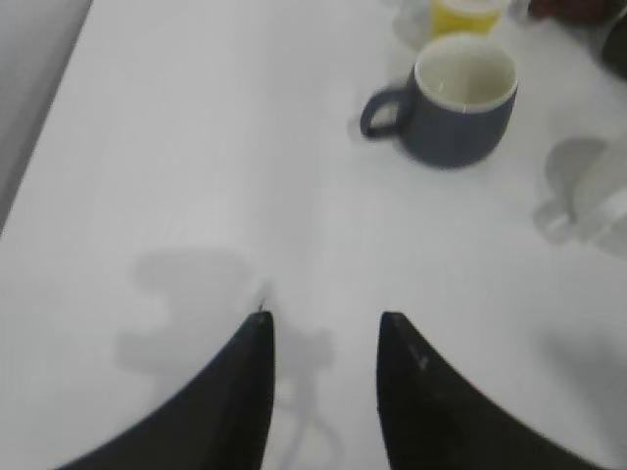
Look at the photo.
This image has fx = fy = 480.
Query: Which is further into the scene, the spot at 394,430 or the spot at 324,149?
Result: the spot at 324,149
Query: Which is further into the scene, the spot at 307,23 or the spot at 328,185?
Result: the spot at 307,23
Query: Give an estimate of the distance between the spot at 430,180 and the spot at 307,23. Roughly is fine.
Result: around 0.22m
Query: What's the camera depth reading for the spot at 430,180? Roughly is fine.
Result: around 0.40m
